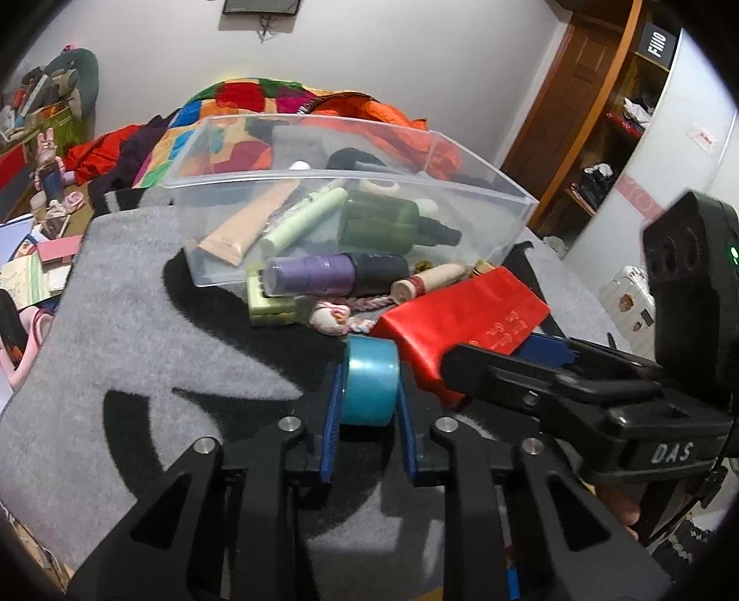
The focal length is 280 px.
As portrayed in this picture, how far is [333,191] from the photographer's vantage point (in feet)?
0.453

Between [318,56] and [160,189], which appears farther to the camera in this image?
[318,56]

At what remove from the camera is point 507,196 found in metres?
0.182

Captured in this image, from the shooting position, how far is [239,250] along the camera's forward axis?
5.71 inches

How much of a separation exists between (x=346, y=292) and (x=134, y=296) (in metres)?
0.134

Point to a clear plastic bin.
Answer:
(485,185)

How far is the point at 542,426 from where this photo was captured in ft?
0.243

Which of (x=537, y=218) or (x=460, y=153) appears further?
(x=537, y=218)

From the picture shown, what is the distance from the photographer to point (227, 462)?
6.2 cm

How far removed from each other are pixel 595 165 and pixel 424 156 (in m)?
1.451

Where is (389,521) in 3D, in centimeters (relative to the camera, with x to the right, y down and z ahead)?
(0.8, 9.2, 9.1)

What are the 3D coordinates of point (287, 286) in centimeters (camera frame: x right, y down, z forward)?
(-4.0, -0.6, 13.4)

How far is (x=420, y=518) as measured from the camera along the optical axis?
9.4 centimetres

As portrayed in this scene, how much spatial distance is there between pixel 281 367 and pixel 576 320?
279mm

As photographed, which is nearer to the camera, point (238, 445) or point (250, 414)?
point (238, 445)

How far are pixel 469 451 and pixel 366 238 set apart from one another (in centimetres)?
13.7

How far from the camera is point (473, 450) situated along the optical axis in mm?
65

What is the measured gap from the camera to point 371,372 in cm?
10.4
